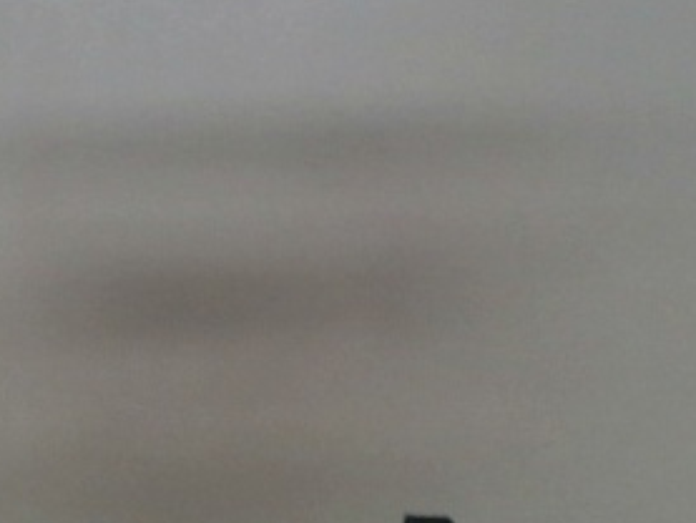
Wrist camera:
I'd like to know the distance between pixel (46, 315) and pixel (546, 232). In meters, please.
approximately 0.294m
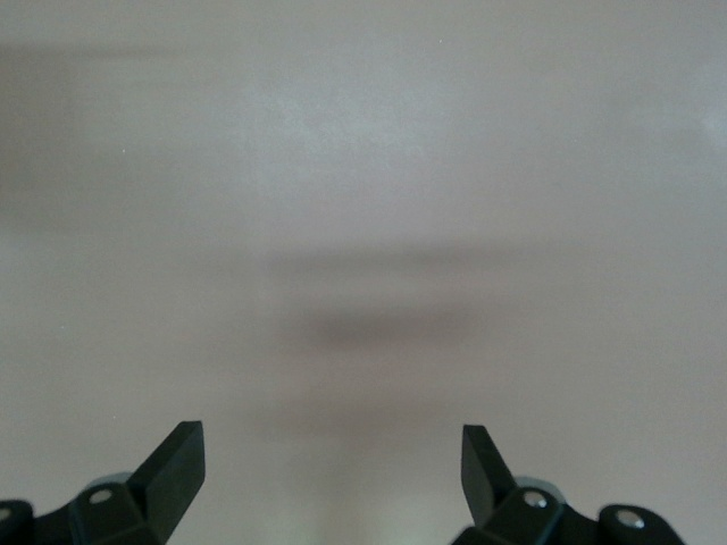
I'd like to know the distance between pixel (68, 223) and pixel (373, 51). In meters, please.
approximately 0.425m
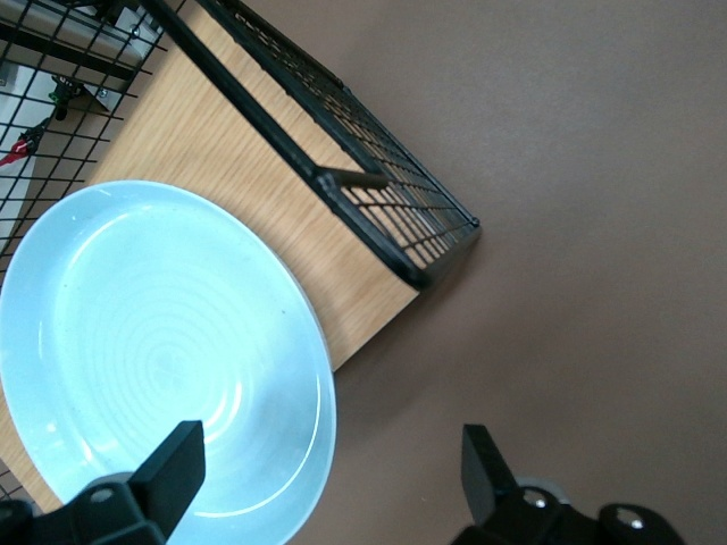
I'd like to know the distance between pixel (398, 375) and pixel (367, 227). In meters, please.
approximately 0.288m
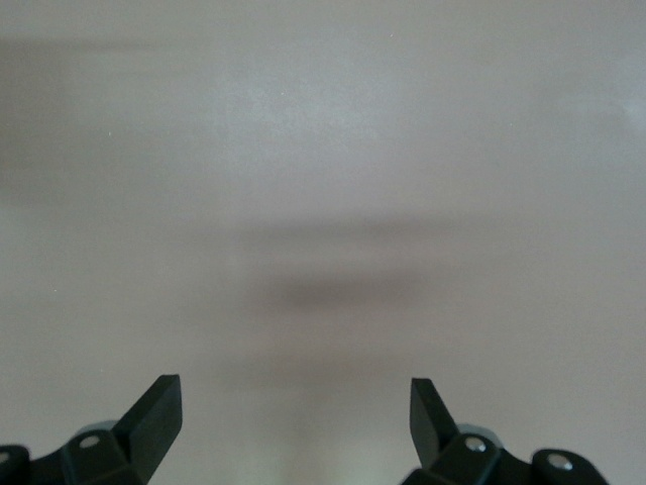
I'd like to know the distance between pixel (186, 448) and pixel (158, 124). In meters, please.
approximately 0.496m
